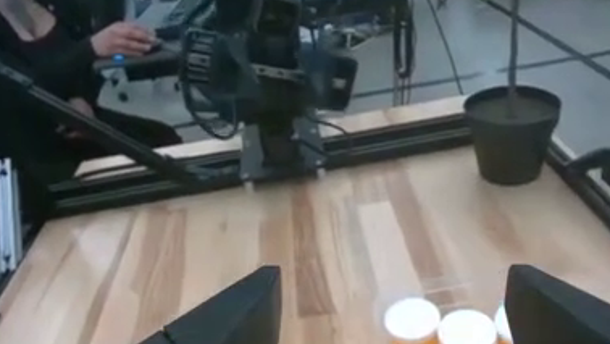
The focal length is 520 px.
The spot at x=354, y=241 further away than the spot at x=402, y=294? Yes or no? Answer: yes
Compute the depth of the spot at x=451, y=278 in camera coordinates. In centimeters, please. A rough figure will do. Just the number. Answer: 54
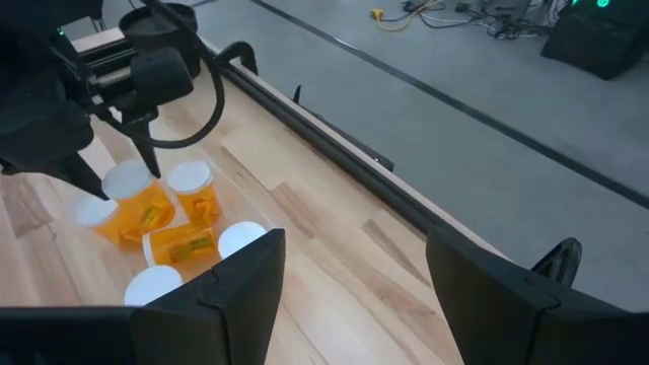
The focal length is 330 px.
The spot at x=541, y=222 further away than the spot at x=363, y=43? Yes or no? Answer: no
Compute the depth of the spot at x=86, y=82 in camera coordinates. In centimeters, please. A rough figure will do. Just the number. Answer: 24
